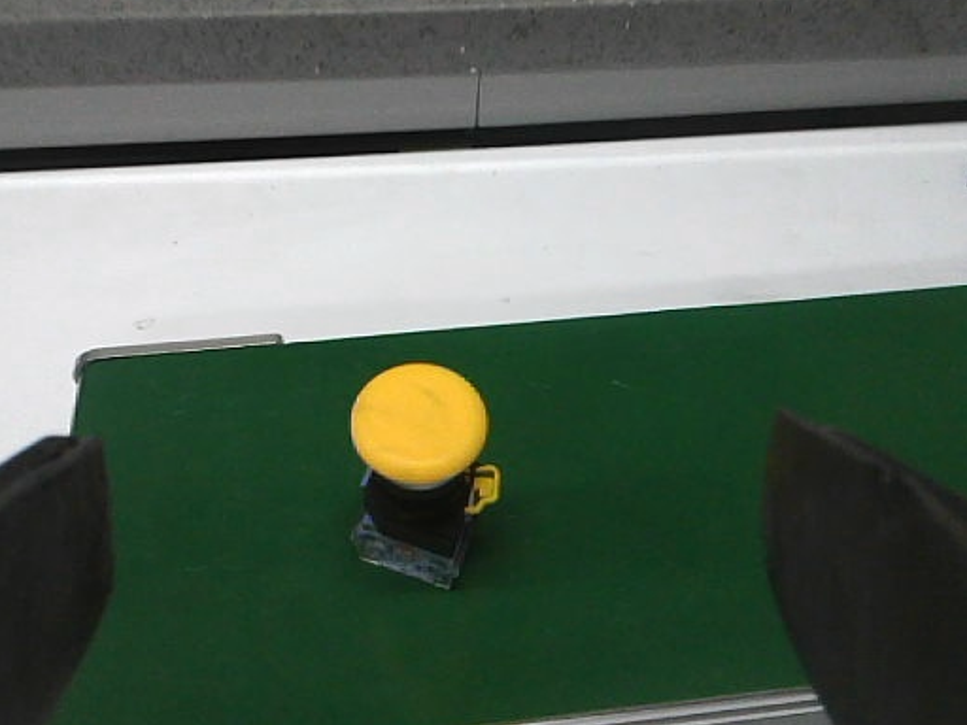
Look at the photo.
1. If objects are stored in an array ordered by image column, with index 0 at the left, which gets index 0: the green conveyor belt at (612, 591) or the yellow button at (420, 418)?
the yellow button
2. Would pushing the yellow button at (420, 418) to the right, as seen from the camera, move it toward the green conveyor belt at (612, 591)?
yes
